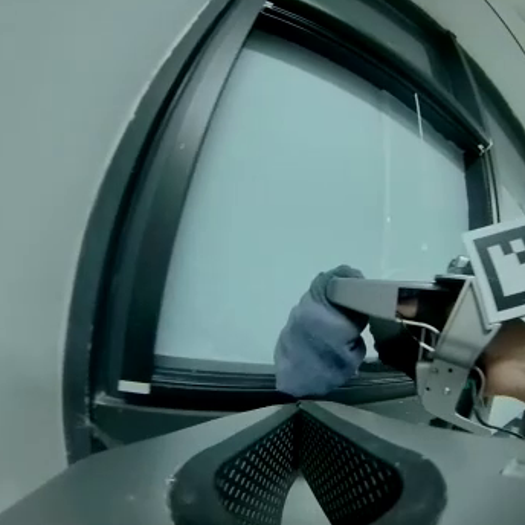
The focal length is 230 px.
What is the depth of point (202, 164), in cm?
33.3
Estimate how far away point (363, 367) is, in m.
0.37
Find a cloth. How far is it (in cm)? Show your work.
Location: (318, 336)
Opposite edges: (281, 331), (362, 331)
Size in pixels = 362 − 281 = 81 px
Actual size ≈ 7.8 cm
Distance from the camera = focal length × actual size / size in pixels = 230 × 7.8 / 81 = 22.1 cm
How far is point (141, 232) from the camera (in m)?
0.23
